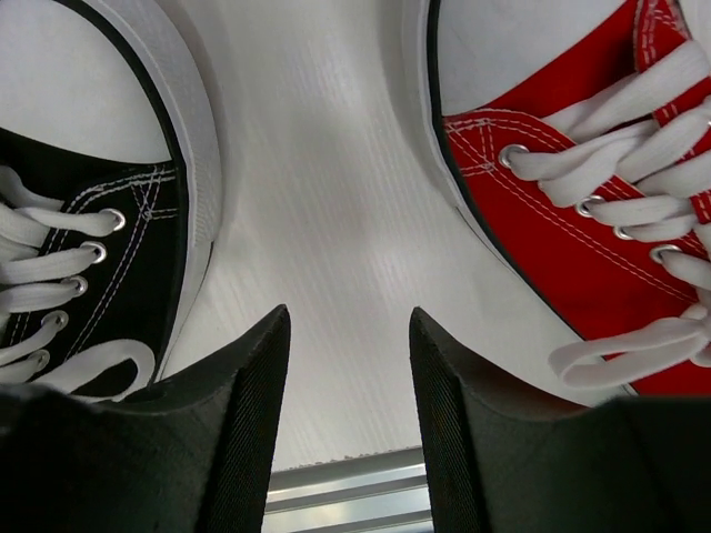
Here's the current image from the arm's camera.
Of point (337, 425) and point (139, 333), the one in front from the camera's view is point (139, 333).
Along the camera's viewing axis, point (444, 96) is 14 cm out.
In this image, the depth of point (272, 234) is roughly 20 cm.
